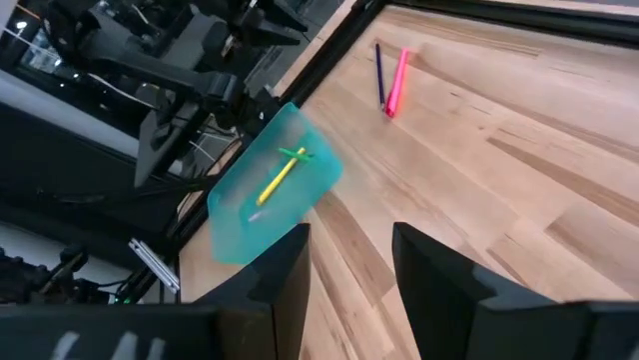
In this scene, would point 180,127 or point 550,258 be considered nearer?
point 550,258

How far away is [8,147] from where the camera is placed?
2.606 m

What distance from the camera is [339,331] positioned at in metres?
0.378

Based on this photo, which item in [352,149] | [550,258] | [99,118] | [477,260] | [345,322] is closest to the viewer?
[550,258]

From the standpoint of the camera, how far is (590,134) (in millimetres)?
296

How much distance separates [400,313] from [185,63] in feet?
3.499

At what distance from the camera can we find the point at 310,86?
2.274 feet

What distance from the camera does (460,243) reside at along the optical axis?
0.331 metres

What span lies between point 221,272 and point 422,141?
436 mm

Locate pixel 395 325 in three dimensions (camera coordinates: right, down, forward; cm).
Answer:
(7.2, 15.2, 33.6)

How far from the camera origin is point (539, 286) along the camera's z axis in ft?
0.883

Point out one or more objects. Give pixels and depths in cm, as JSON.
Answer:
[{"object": "teal tray", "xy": [270, 185], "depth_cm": 61.3}]

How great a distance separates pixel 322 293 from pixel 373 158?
20.1 cm

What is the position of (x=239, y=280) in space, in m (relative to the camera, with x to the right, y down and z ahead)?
(-0.018, 0.020, 0.065)

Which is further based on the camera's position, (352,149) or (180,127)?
(180,127)

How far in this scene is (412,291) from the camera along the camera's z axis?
88 millimetres

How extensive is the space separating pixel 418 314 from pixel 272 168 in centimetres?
57.9

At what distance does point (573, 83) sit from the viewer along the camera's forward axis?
0.328 m
